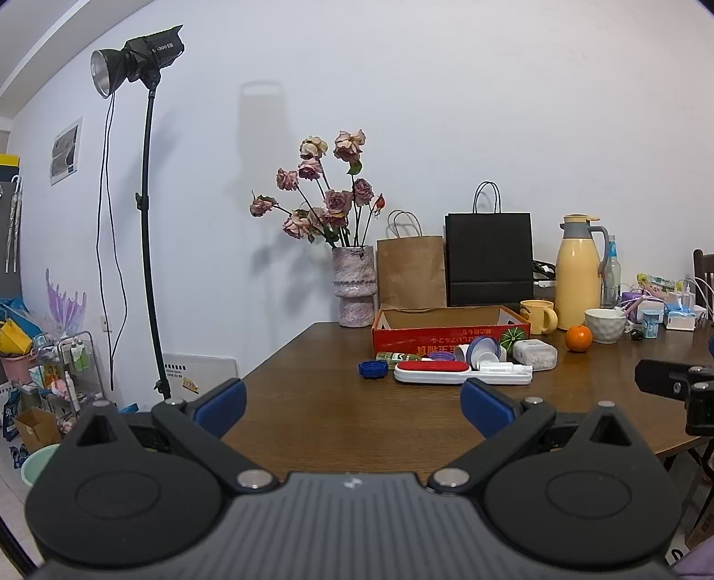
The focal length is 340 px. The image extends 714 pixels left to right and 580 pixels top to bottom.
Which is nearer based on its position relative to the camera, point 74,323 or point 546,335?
point 546,335

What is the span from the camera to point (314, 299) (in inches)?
45.32

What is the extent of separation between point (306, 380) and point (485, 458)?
1.859 ft

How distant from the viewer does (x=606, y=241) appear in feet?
2.31

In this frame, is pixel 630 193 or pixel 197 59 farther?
pixel 197 59

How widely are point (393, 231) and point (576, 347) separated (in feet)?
2.18

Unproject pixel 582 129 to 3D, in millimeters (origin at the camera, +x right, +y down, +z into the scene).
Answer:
(800, -576, 897)

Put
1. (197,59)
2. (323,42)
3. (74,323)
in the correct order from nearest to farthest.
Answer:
(323,42)
(197,59)
(74,323)

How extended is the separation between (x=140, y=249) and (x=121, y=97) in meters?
0.86

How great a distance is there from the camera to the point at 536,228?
0.98 m

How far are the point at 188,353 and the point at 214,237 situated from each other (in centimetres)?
50.5

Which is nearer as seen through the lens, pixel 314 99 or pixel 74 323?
pixel 314 99

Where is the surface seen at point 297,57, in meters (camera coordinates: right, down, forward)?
(-0.225, -0.890, 1.049)

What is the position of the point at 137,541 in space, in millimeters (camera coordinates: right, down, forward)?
(-35, 40, 33)

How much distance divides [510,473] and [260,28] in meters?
1.58

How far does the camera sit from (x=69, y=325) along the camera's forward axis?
1428mm

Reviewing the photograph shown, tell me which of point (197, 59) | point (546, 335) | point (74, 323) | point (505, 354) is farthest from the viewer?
point (74, 323)

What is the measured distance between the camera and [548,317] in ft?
2.48

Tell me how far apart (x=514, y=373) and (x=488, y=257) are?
1.587 ft

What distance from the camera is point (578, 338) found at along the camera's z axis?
23.71 inches

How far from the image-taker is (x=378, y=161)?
1.05 meters

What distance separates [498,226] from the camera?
907mm

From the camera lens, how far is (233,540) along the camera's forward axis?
0.04m
